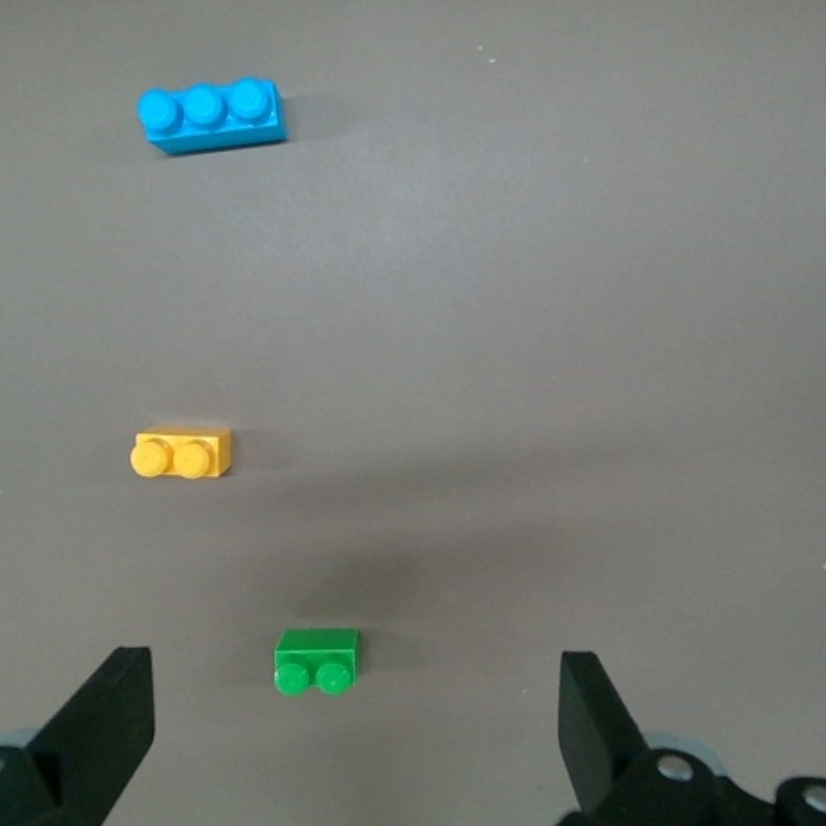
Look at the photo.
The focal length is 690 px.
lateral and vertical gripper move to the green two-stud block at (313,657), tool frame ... left: 6.0cm, then down: 16.5cm
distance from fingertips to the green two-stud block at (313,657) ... 39.9cm
